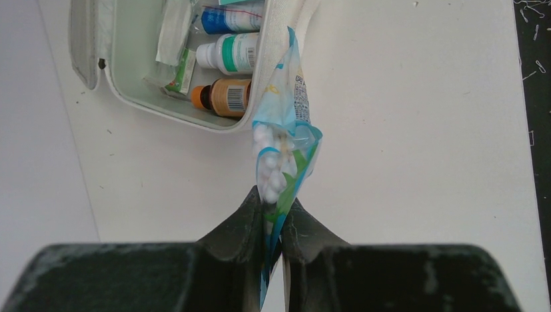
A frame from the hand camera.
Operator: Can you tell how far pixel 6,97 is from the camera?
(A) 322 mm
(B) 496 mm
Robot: B
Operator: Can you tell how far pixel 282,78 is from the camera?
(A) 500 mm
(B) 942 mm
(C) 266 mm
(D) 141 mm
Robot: D
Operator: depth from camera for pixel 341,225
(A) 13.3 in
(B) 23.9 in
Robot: A
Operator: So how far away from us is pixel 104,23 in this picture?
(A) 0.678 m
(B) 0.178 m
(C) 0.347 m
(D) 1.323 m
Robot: C
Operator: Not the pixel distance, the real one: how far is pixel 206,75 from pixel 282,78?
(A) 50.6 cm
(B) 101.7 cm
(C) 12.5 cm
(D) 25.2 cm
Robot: D
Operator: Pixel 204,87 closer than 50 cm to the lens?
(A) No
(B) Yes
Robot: B
